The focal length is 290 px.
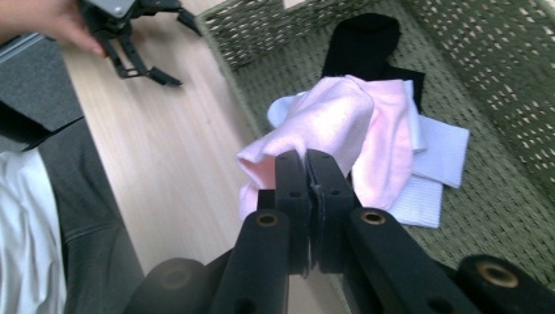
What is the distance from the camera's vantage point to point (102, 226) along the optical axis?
0.45 meters

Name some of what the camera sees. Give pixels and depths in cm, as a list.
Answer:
- pink cloth (340, 124): 13.7 cm
- white cloth (433, 162): 30.9 cm
- black cloth (363, 45): 34.3 cm

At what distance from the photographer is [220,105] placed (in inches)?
14.54

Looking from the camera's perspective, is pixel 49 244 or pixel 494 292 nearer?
pixel 494 292

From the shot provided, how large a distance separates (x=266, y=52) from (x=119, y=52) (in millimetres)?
192

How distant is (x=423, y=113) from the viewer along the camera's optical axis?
1.098ft

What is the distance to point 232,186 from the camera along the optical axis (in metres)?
0.35

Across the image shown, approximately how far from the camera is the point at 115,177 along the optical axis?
0.37m

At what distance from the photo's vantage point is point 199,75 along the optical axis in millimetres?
381

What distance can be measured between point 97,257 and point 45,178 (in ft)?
0.47

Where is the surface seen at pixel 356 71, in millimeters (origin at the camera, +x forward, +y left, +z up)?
(337, -94, 101)

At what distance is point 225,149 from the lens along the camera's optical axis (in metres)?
0.36

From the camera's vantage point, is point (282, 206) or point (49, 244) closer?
point (282, 206)

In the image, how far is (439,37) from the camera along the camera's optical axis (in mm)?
341

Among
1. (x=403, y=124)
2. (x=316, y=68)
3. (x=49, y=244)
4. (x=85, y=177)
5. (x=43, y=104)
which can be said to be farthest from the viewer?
(x=43, y=104)

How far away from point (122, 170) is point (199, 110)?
0.415 feet

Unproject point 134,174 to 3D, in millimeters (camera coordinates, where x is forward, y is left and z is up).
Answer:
(364, 183, -23)

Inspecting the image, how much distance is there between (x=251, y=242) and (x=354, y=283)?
0.101 ft
